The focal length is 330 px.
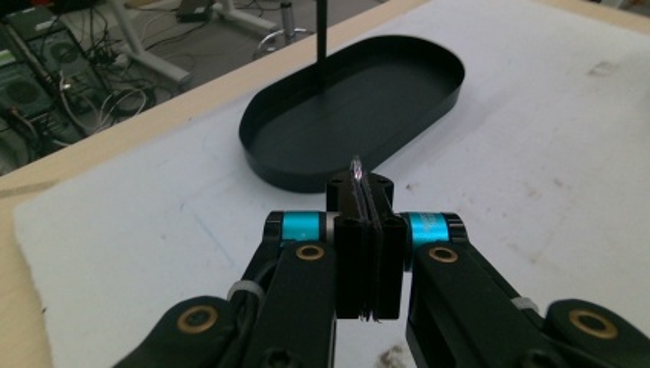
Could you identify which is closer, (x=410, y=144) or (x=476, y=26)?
(x=410, y=144)

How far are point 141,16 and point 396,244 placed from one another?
8.342ft

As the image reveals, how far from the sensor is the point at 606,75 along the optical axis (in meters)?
0.434

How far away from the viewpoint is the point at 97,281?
0.866ft

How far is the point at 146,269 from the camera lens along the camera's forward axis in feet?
0.886

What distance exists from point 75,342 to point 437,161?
341mm

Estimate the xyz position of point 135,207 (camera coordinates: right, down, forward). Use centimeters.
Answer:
(-17.7, 2.3, 31.2)

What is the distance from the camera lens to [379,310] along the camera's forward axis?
0.084 meters

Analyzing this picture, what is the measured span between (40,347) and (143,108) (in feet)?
4.649

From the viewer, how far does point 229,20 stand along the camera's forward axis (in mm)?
1983

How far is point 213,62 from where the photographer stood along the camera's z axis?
5.547 ft

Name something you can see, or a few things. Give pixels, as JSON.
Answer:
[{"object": "ring", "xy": [356, 170]}]

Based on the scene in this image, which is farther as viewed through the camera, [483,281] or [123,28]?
[123,28]

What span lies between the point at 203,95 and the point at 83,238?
240 millimetres

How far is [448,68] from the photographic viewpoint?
428mm

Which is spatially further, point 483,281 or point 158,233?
point 158,233

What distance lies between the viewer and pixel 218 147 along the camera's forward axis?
1.191ft

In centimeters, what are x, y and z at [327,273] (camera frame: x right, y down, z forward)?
(0.1, 1.8, 6.6)
